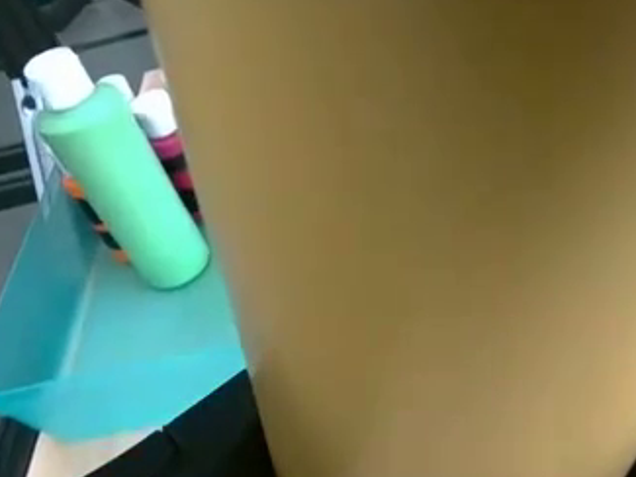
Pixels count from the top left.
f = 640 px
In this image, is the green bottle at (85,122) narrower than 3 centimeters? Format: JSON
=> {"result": false}
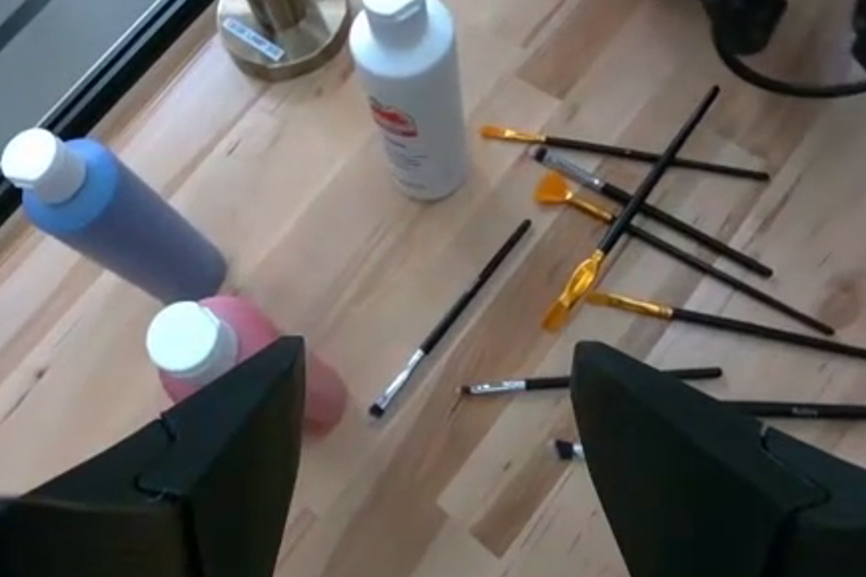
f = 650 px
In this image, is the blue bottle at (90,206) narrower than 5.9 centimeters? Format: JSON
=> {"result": true}
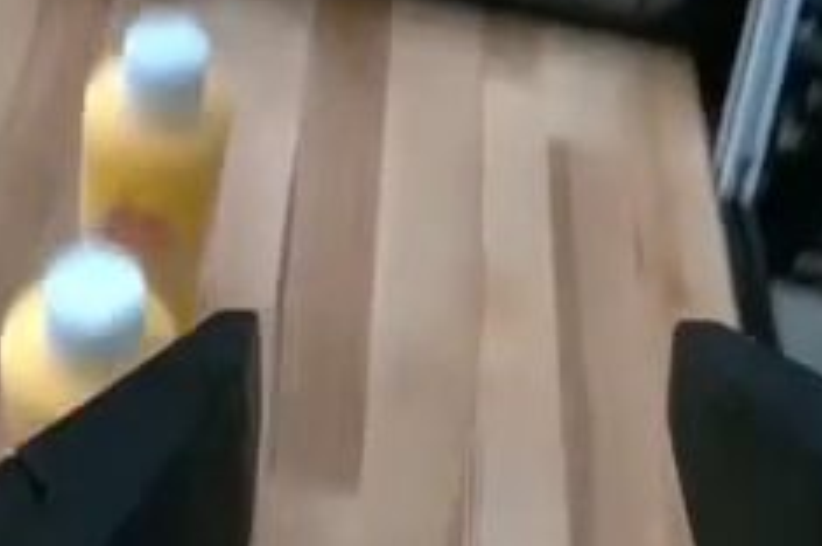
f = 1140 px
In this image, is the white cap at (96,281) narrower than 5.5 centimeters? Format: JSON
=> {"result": true}
